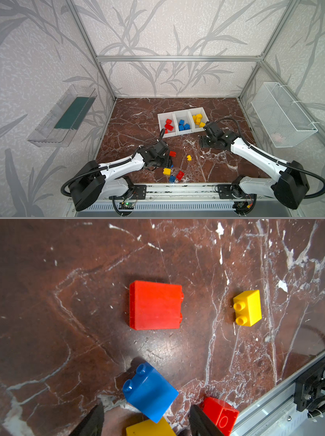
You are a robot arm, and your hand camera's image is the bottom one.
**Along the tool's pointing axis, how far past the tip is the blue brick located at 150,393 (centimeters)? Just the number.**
1.6

